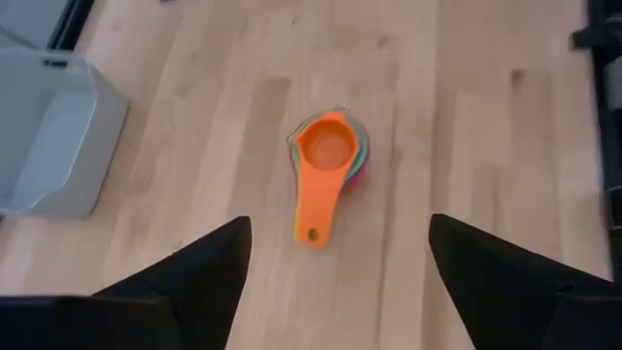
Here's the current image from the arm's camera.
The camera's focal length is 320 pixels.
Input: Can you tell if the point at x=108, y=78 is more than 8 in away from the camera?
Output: Yep
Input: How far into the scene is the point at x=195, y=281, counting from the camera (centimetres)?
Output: About 6.7 cm
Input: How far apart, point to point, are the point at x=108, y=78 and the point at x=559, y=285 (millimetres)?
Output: About 555 mm
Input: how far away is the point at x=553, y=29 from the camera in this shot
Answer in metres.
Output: About 0.407 m
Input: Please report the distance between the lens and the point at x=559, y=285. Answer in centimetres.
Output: About 6.0 cm
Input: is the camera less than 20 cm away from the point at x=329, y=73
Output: Nope
